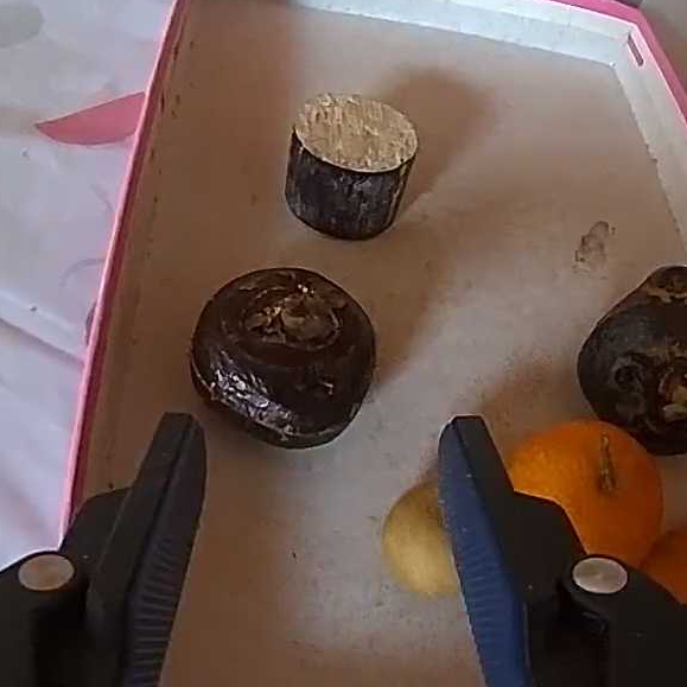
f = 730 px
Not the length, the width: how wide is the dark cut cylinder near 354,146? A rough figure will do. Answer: It's about 32 mm across.
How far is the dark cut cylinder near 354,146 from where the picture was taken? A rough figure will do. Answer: Approximately 192 mm.
